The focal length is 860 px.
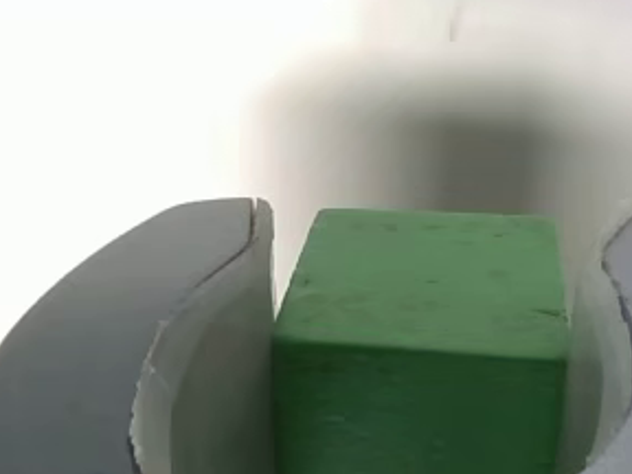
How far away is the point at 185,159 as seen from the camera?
0.843ft

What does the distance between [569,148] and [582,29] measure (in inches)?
1.31

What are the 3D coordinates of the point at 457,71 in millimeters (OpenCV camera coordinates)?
(38, -44, 236)

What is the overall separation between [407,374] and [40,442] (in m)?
0.05

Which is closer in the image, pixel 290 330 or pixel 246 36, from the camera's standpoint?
pixel 290 330

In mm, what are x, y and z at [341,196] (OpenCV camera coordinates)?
(7, -12, 258)

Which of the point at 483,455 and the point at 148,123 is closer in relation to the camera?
the point at 483,455

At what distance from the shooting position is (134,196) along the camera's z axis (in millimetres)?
265

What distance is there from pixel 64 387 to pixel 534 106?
185mm

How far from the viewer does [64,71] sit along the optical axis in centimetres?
24.6

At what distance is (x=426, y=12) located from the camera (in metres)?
0.23

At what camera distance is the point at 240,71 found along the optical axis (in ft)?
0.79

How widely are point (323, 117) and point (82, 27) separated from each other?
0.236ft

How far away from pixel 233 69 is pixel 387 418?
0.487 feet

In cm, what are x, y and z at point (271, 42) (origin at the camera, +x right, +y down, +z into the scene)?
(-1.2, -5.3, 23.6)

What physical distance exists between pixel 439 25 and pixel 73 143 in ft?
0.37

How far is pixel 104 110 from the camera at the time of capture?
25.1 cm

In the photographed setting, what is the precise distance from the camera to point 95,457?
2.93 inches

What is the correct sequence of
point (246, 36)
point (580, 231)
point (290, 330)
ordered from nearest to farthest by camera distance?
point (290, 330), point (246, 36), point (580, 231)

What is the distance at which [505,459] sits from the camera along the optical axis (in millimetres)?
115

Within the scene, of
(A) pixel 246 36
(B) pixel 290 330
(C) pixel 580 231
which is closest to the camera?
(B) pixel 290 330

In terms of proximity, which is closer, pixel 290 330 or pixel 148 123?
pixel 290 330

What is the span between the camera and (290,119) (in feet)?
0.81
